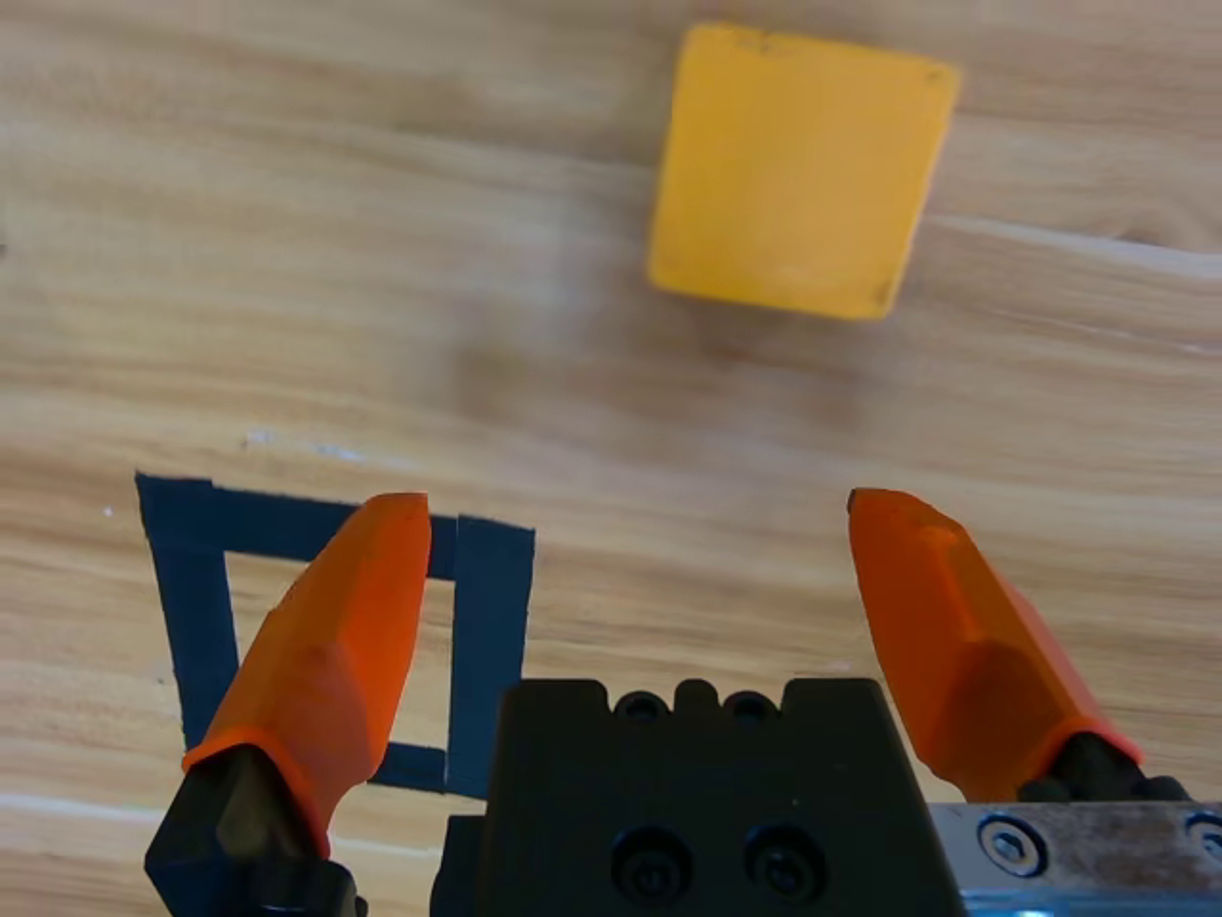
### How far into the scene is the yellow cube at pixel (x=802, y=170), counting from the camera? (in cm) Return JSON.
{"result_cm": 14.7}

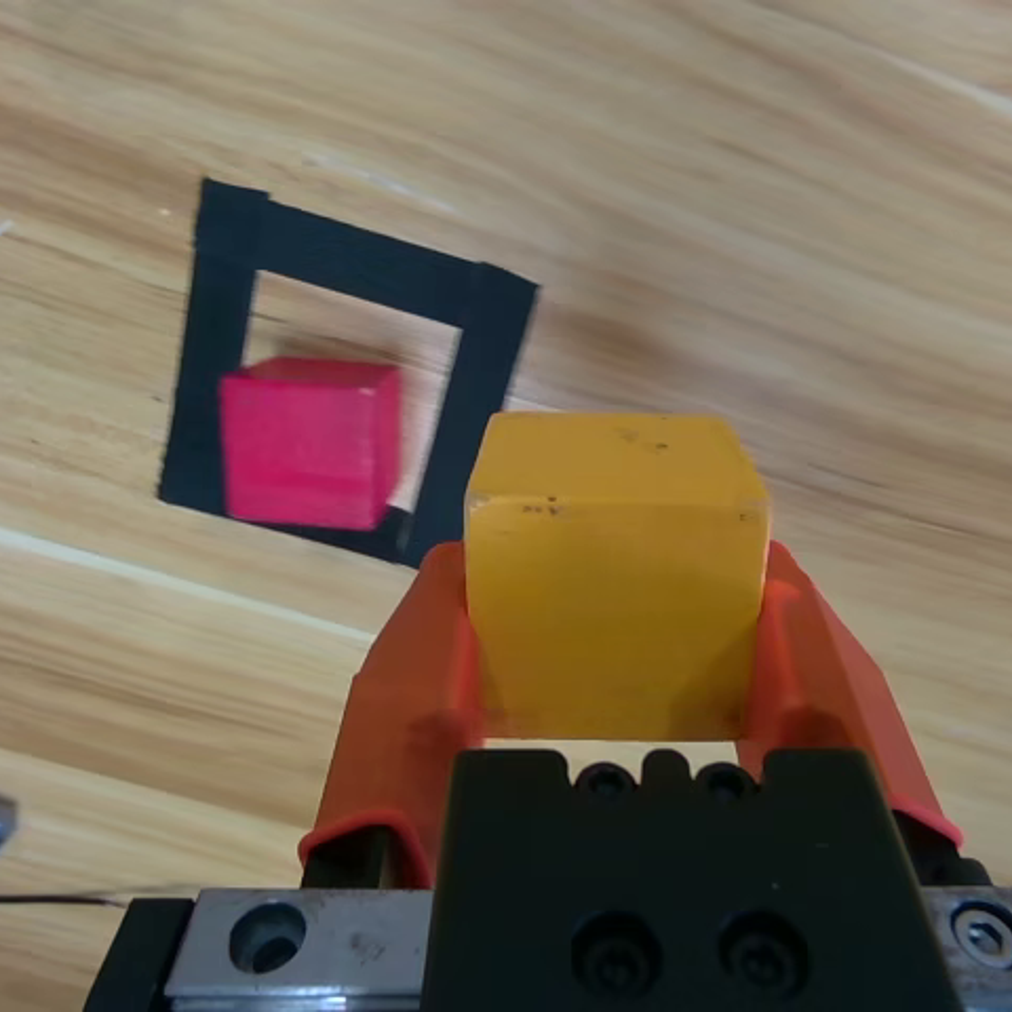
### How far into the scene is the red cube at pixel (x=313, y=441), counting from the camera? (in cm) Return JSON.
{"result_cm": 22.4}

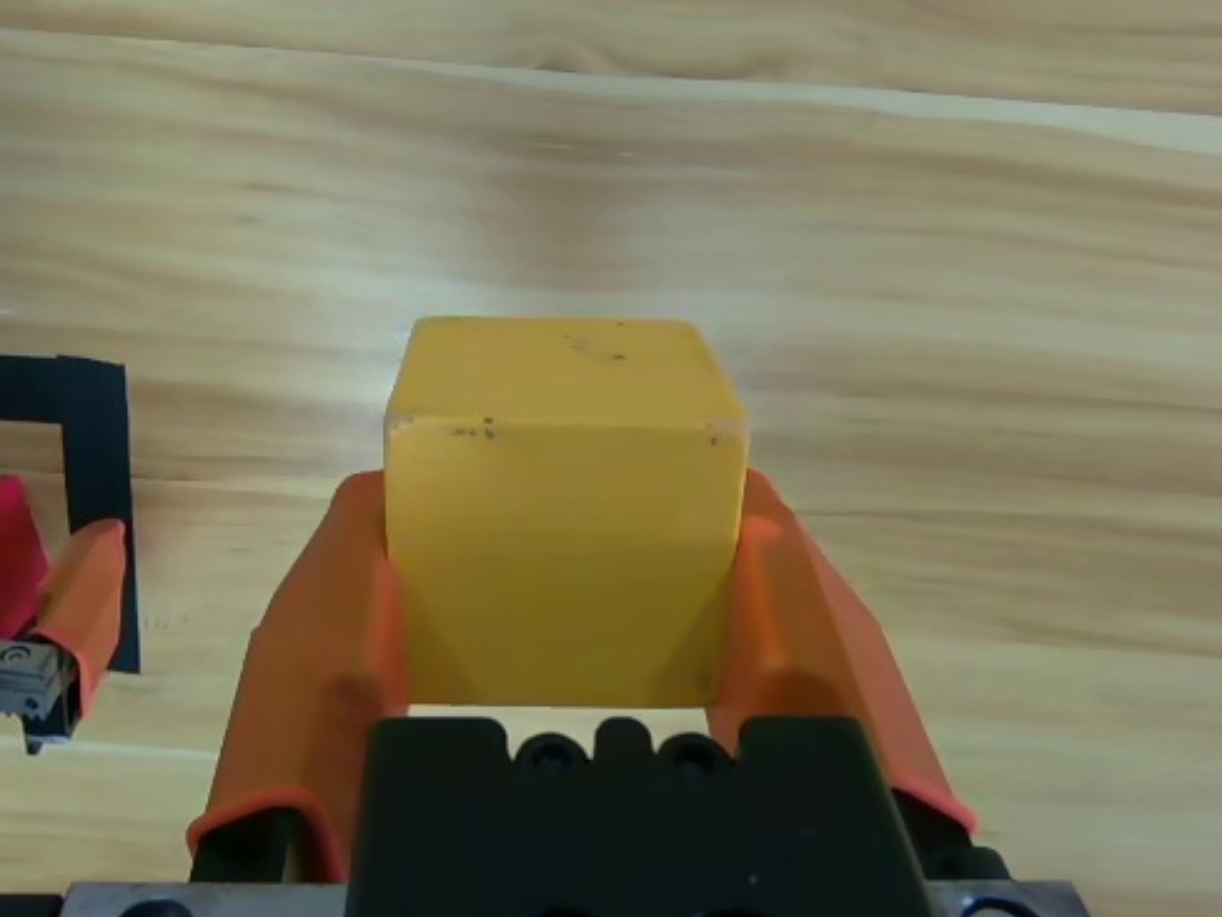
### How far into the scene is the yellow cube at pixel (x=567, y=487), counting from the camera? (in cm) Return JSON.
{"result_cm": 11.2}

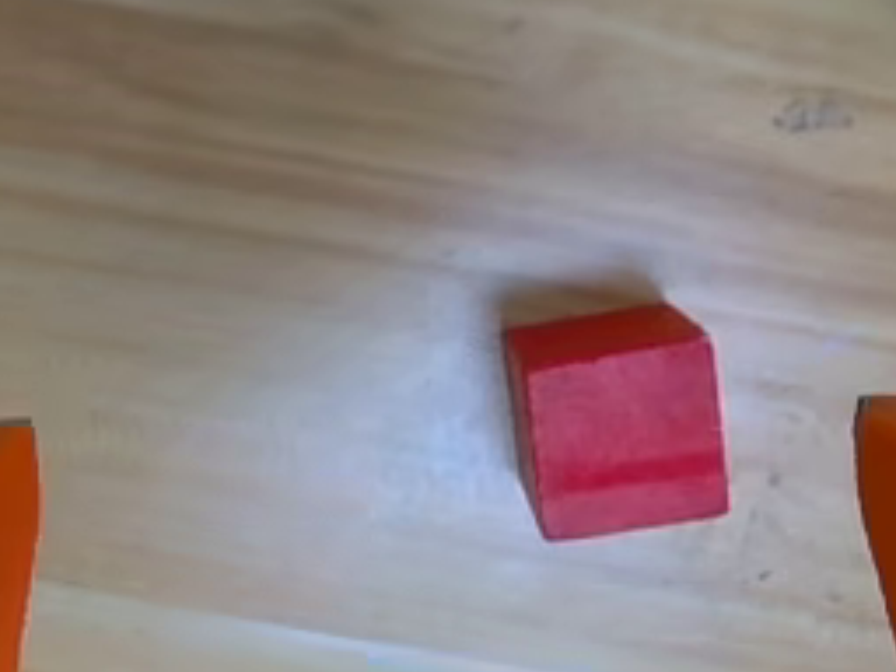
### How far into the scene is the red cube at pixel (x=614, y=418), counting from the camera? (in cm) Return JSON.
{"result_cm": 28.7}

